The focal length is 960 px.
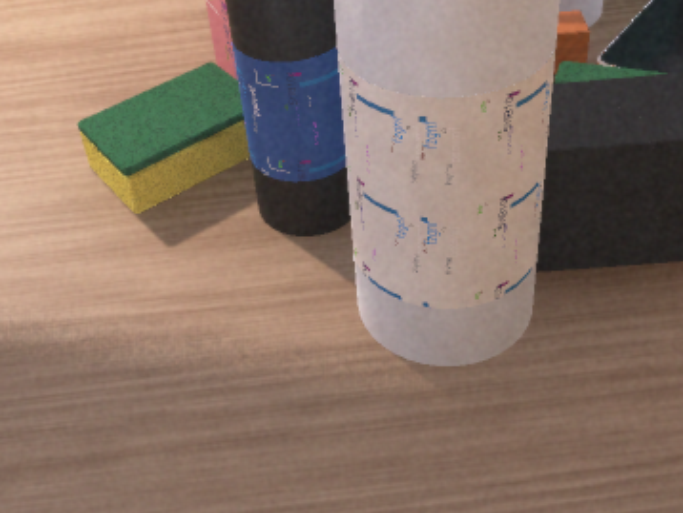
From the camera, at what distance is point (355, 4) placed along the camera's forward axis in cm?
34.9

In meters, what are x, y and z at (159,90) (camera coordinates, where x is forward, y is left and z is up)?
(0.589, 0.114, 0.104)

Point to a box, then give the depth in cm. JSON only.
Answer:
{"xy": [634, 172], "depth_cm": 46.1}

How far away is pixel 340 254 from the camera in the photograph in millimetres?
524

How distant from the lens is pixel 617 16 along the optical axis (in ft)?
2.235

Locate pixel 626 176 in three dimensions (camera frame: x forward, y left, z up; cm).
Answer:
(46.2, -13.5, 3.8)

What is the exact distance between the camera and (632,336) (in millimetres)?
471

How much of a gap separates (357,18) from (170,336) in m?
0.210

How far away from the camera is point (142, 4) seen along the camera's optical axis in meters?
0.744

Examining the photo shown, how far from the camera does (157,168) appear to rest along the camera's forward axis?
0.547 m

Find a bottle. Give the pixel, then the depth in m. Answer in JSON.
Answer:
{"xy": [285, 23], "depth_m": 0.442}

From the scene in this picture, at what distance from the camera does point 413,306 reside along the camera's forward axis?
44.1cm

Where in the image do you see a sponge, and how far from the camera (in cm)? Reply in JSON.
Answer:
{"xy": [168, 136], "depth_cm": 55.3}

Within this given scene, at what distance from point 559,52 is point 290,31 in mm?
242

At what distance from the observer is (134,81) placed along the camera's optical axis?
0.664 metres
